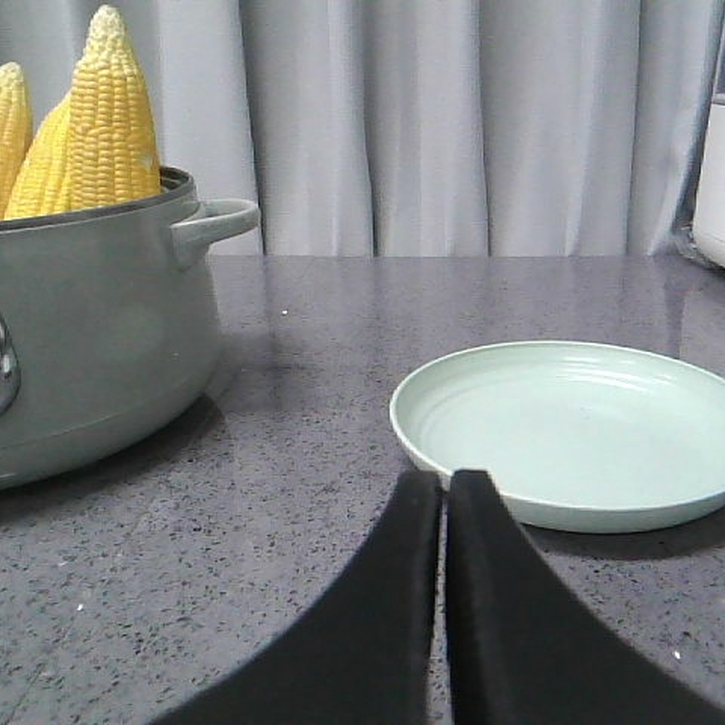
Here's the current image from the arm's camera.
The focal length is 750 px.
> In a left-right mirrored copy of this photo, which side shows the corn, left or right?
right
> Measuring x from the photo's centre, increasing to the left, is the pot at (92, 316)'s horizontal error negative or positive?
positive
